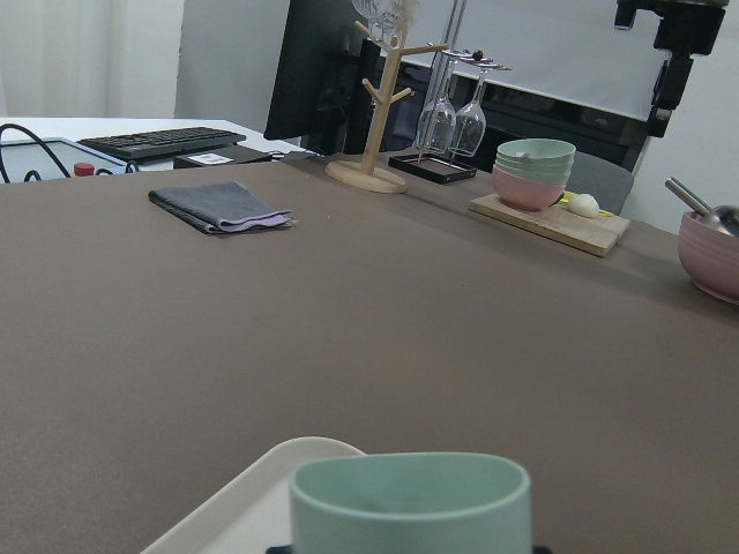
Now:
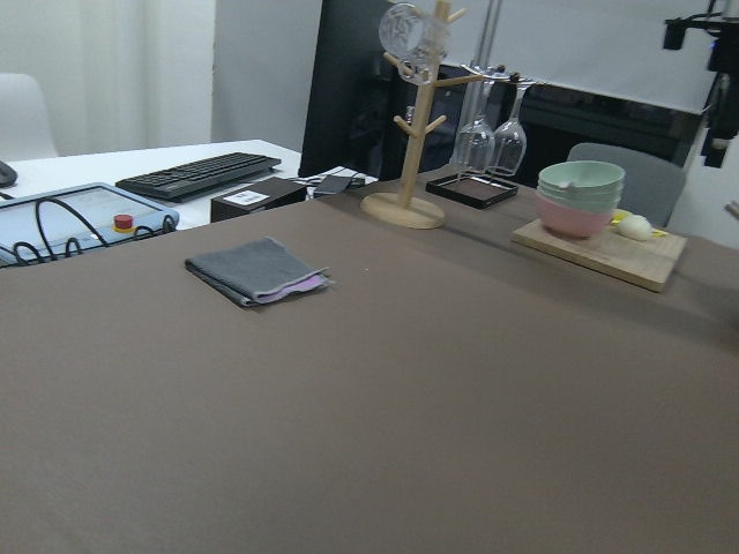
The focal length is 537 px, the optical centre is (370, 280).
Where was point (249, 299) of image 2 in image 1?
[213, 226]
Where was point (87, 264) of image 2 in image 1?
[48, 188]
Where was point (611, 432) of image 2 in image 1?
[553, 350]
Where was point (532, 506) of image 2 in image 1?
[478, 395]
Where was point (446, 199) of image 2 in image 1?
[408, 173]
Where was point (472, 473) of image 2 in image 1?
[423, 369]
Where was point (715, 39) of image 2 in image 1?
[661, 19]
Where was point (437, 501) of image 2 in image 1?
[389, 385]
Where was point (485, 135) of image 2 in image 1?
[448, 114]
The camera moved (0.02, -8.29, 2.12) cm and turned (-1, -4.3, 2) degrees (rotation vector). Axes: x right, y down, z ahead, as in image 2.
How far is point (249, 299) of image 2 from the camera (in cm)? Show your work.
Match in image 1: (213, 226)
Lens distortion: small
Without the rotation = (213, 226) rotated by (1, 4.3, -2) degrees = (254, 222)
Shift in y = 222 - 299 = -77 px
Pixels from centre = 222 - 280 = -58 px
Depth = (focal length * move down - pixels from centre * move ahead) / shift = (537 * (-8.29) - (-58) * 2.12) / (-77) = (-4451.73 - (-122.96)) / (-77) = -4328.77 / (-77) = 56.2 cm
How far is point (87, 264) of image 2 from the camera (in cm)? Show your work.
Match in image 1: (48, 188)
Lens distortion: small
Without the rotation = (48, 188) rotated by (1, 4.3, -2) degrees = (97, 192)
Shift in y = 192 - 264 = -72 px
Pixels from centre = 192 - 280 = -88 px
Depth = (focal length * move down - pixels from centre * move ahead) / shift = (537 * (-8.29) - (-88) * 2.12) / (-72) = (-4451.73 - (-186.56)) / (-72) = -4265.17 / (-72) = 59.2 cm
